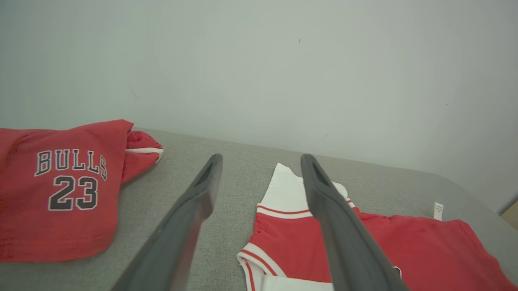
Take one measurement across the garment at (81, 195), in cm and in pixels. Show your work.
True span ≈ 12.8 cm
Endpoints: (81, 126), (81, 257)
Apparent span = 257 − 126 = 131 px
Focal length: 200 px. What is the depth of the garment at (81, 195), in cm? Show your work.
Depth = focal length × true span / apparent span = 200 × 12.8 / 131 = 19.5 cm
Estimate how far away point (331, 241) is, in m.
0.066
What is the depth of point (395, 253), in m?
0.251
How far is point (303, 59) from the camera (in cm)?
52.1
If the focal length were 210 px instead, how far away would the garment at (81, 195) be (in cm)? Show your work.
Depth = focal length × true span / apparent span = 210 × 12.8 / 131 = 20.5 cm
